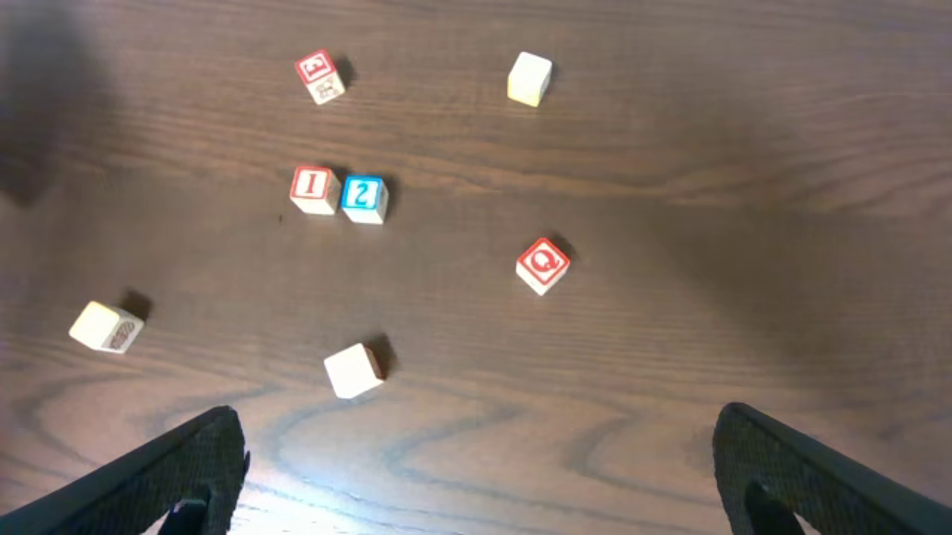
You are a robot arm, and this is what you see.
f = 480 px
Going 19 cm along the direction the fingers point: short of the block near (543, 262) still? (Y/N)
Y
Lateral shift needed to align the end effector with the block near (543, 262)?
5.4 cm to the right
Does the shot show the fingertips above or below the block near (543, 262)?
below
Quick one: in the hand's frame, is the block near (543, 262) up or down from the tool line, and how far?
8.2 cm down
